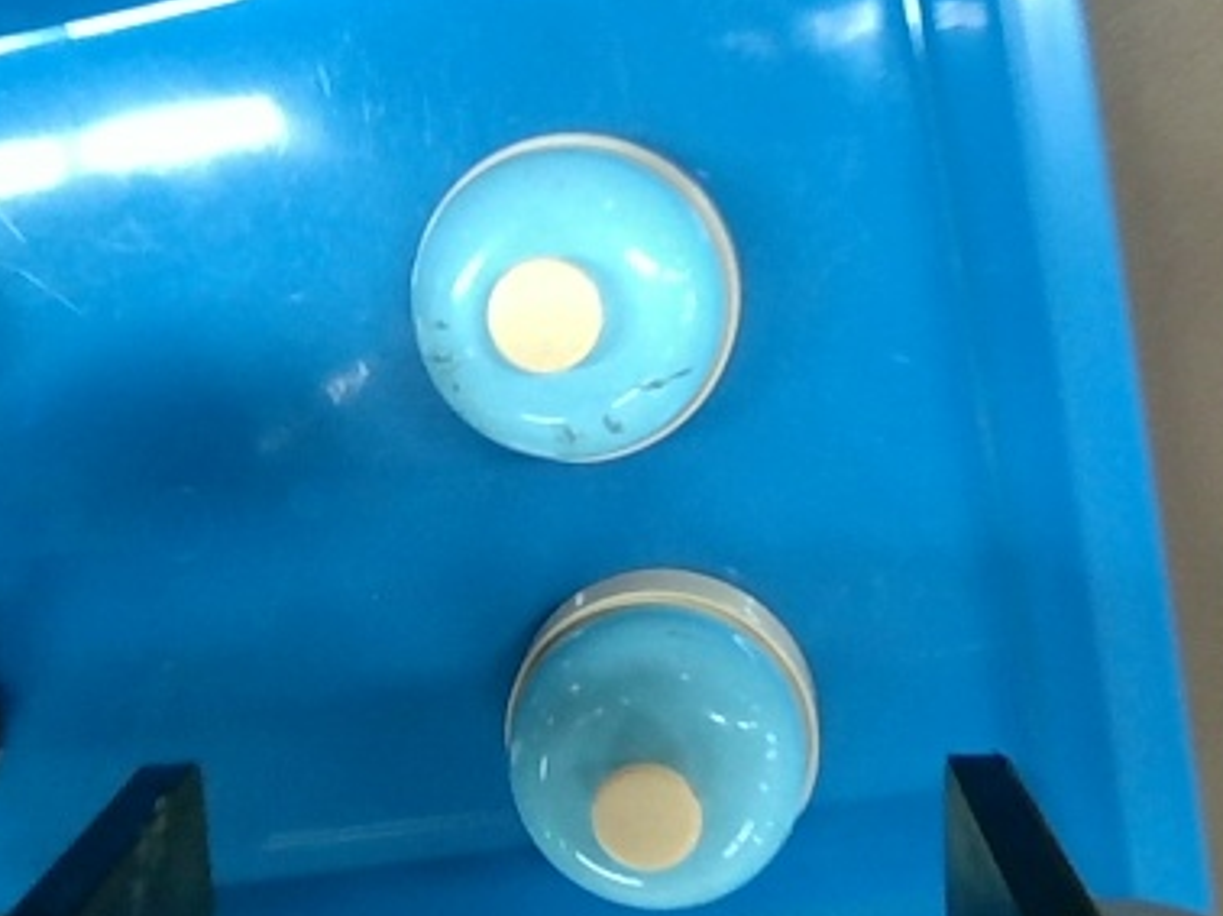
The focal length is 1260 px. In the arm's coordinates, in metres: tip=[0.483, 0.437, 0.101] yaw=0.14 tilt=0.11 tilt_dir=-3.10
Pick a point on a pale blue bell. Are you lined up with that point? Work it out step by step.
Pale blue bell: pixel (658, 739)
Spot straight below the gripper: (648, 578)
Error right in the picture ≈ 0.005 m
Error up in the picture ≈ -0.022 m
Picture right, in the arm's axes = (cos(yaw), sin(yaw)) = (cos(0.14), sin(0.14)) = (0.990, 0.140)
Picture up, in the arm's axes = (-sin(yaw), cos(yaw)) = (-0.140, 0.990)
Move = error right · picture right + error up · picture up = 0.005 · (0.990, 0.140) + (-0.022) · (-0.140, 0.990) = (0.008, -0.021) m
Target = tip + move = (0.483, 0.437) + (0.008, -0.021) = (0.491, 0.416) m
Length of the move = √(0.008² + (-0.021)²) = 0.022 m
Lined up (within 0.02 m)? 0.022 ≥ 0.02, so no
